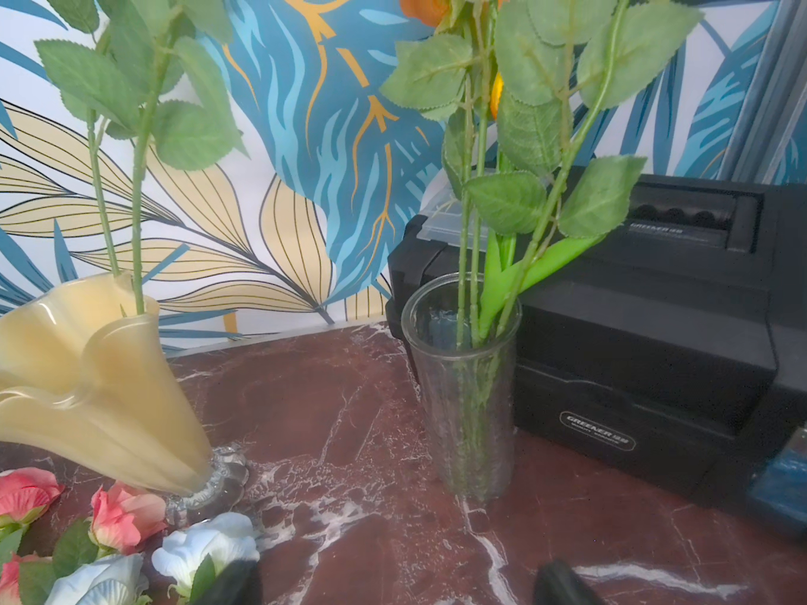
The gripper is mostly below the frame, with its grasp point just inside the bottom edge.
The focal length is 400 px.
Query: Say how far the tool tip is from the green stem at (559, 191).
Options: 198 millimeters | 120 millimeters
Result: 198 millimeters
